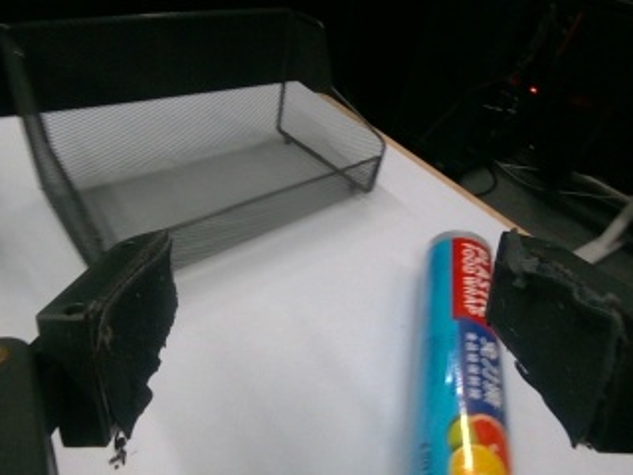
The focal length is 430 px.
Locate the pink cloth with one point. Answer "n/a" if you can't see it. n/a
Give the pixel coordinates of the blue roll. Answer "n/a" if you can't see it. column 463, row 367
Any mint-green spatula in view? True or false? False
